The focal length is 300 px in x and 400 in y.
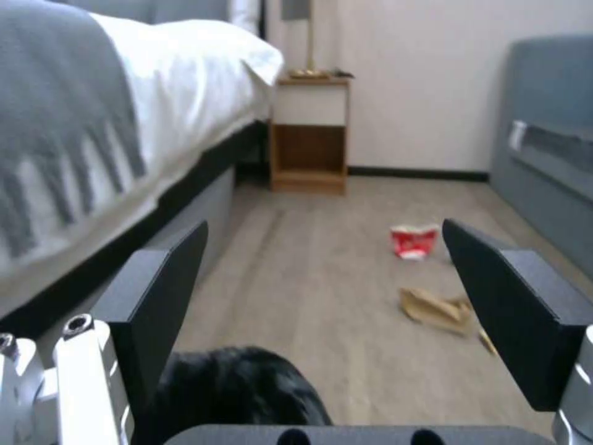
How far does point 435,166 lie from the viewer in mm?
1802

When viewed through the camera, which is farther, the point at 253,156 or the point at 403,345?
the point at 253,156

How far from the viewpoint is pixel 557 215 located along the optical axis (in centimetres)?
109.4

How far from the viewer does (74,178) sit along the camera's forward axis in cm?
42.6

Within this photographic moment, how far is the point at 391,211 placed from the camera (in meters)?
1.431

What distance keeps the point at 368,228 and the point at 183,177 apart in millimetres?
779

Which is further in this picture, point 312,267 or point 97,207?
point 312,267

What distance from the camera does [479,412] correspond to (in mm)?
594

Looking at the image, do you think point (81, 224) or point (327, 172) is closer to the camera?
point (81, 224)

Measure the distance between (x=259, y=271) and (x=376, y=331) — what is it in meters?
0.415

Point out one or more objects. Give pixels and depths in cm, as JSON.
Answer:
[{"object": "black bag", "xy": [235, 390], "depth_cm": 29.1}]

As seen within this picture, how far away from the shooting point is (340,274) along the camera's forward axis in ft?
3.282

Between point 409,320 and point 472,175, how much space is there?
128.0cm

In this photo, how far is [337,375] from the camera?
0.670 meters

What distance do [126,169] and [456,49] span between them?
1.718m

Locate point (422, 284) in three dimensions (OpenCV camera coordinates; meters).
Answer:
(0.394, 0.138, 0.952)

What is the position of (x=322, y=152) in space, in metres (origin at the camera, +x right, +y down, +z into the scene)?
(0.149, -0.333, 1.834)

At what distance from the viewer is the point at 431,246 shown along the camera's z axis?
1101 millimetres
